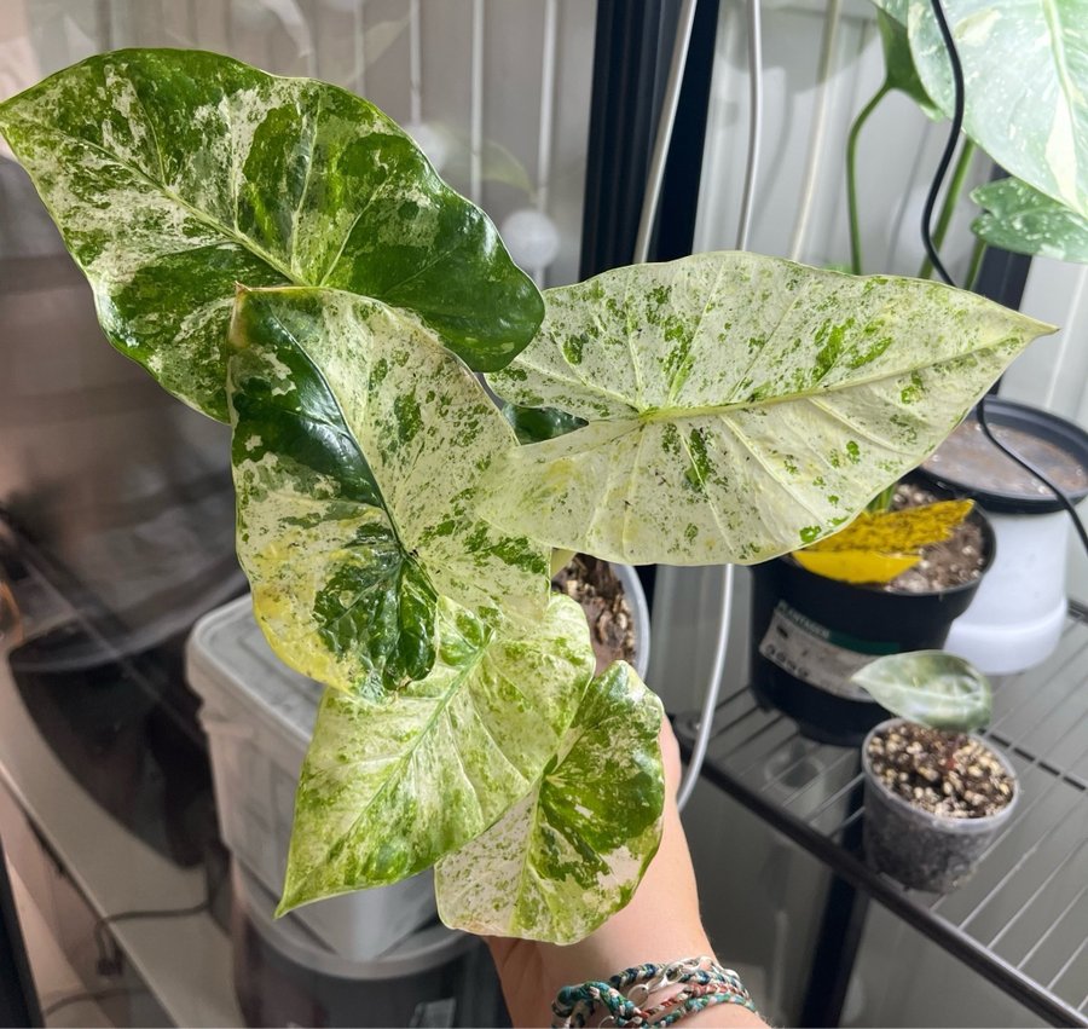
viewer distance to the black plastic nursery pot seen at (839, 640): 0.716 m.
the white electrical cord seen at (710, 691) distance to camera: 0.671 m.
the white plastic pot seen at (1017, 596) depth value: 0.758 m.
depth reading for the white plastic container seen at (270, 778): 0.694 m.
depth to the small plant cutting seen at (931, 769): 0.715 m.
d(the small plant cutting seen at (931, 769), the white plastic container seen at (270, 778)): 0.315 m.
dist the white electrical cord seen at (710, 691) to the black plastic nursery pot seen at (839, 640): 0.083 m.
